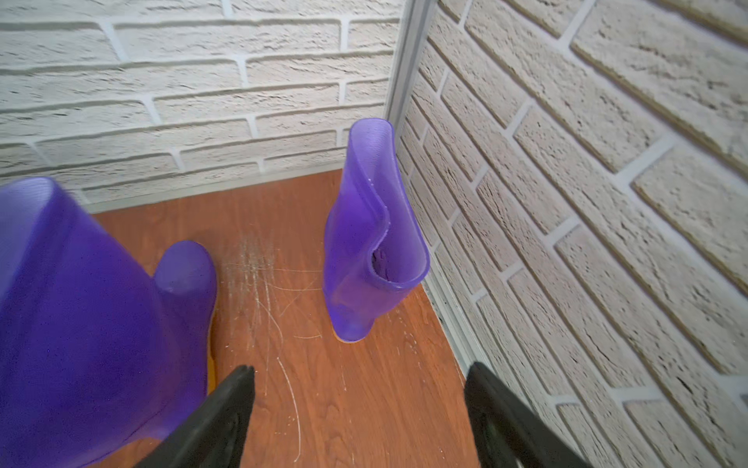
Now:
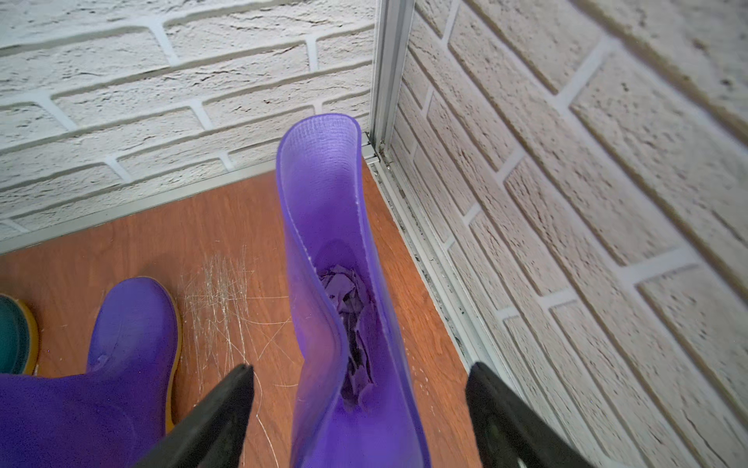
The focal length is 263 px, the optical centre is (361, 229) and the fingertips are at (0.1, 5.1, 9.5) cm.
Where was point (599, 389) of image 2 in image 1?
[540, 335]
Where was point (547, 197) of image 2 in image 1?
[502, 195]
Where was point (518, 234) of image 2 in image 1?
[486, 226]
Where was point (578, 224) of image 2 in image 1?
[521, 211]
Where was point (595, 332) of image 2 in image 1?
[535, 288]
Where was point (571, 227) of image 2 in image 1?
[517, 214]
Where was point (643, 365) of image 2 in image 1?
[561, 303]
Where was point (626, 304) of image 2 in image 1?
[549, 261]
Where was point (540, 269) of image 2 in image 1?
[500, 250]
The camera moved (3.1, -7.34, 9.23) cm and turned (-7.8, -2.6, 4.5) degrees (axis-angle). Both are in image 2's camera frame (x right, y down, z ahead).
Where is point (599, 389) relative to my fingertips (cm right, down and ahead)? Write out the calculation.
Match in image 1: (540, 335)
Lens distortion: small
With the camera's turn undone = (540, 335) rotated by (7.8, 2.6, -4.5) degrees = (557, 284)
Disparity in y = 284 − 389 = -105 px
Pixels from centre = 284 − 229 = 55 px
Depth = (focal length × move down − pixels from centre × move ahead) / disparity = (263 × (-7.34) − 55 × 9.23) / (-105) = (-1930.42 − 507.65) / (-105) = -2438.07 / (-105) = 23.2 cm
Right of the camera ≈ 21.2 cm
Down from the camera ≈ 13.2 cm
From the fingertips = (right, down, depth) − fingertips = (21.2, 13.2, 23.2) − (0.1, 5.1, 9.5) = (21.1, 8.1, 13.7) cm
Between the fingers? no
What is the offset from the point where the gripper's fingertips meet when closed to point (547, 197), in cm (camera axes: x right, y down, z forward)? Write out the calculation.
Match in image 1: (502, 195)
Lens distortion: small
With the camera's turn undone = (502, 195) rotated by (7.8, 2.6, -4.5) degrees = (518, 144)
Disparity in y = 144 − 197 = -53 px
Pixels from centre = 144 − 229 = -85 px
Depth = (focal length × move down − pixels from centre × move ahead) / disparity = (263 × (-7.34) − (-85) × 9.23) / (-53) = (-1930.42 − (-784.55)) / (-53) = -1145.87 / (-53) = 21.6 cm
Right of the camera ≈ 15.4 cm
Down from the camera ≈ -2.5 cm
From the fingertips = (right, down, depth) − fingertips = (15.4, -2.5, 21.6) − (0.1, 5.1, 9.5) = (15.3, -7.6, 12.1) cm
Between the fingers? no
